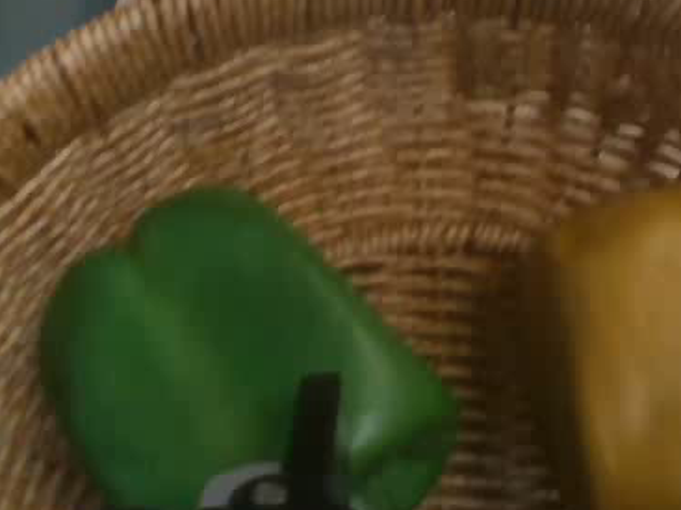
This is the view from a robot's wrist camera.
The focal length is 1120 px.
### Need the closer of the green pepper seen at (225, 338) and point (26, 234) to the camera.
green pepper seen at (225, 338)

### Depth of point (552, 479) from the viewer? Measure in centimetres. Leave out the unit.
25.9

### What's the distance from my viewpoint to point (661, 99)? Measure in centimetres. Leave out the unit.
24.0

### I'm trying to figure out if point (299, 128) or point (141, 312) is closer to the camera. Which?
point (141, 312)

